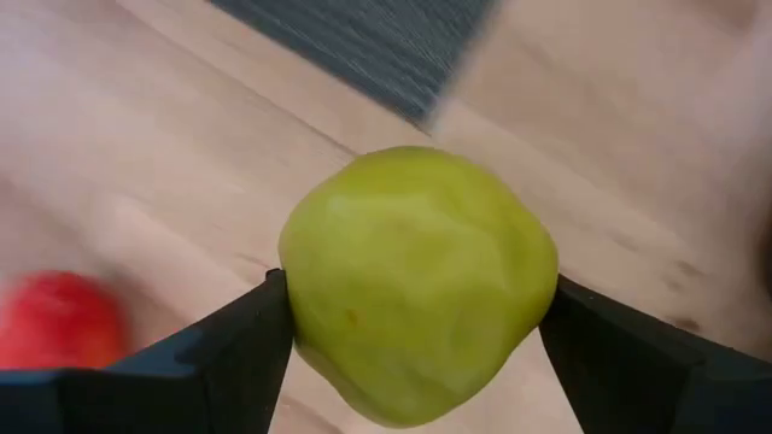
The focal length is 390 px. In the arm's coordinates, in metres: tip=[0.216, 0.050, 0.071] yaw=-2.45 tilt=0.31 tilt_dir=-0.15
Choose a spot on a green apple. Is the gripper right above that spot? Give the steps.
Green apple: at (415, 283)
Spot straight below the gripper: (420, 285)
Gap right in the image ≈ 0.002 m
Gap up in the image ≈ 0.009 m
Image right, in the arm's axes = (cos(yaw), sin(yaw)) = (cos(-2.45), sin(-2.45)) = (-0.770, -0.638)
Image up, in the arm's axes = (-sin(yaw), cos(yaw)) = (0.638, -0.770)
Move = gap right · image right + gap up · image up = 0.002 · (-0.770, -0.638) + 0.009 · (0.638, -0.770) = (0.004, -0.008) m
Target = tip + move = (0.216, 0.050) + (0.004, -0.008) = (0.220, 0.042) m
Length of the move = √(0.004² + (-0.008)²) = 0.009 m
Lined up (within 0.02 m)? 0.009 < 0.02, so yes
